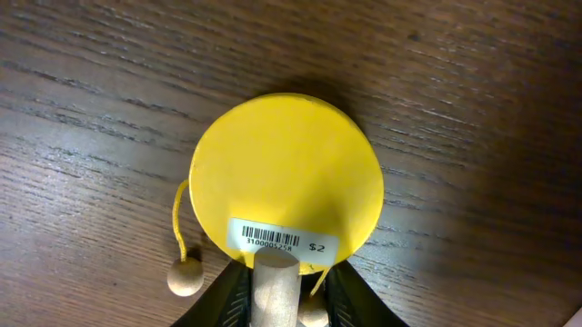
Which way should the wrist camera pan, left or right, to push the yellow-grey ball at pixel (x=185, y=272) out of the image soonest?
right

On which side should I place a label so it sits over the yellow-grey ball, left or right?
left

